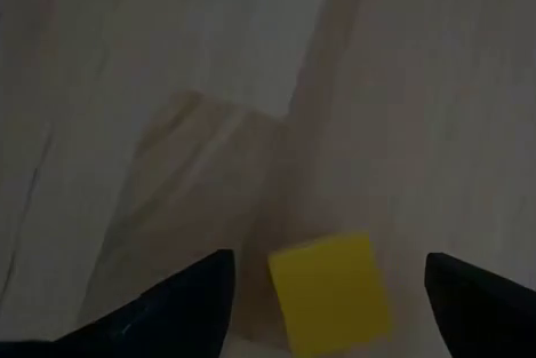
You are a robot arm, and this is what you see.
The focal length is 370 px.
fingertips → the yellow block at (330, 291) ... 0.9 cm
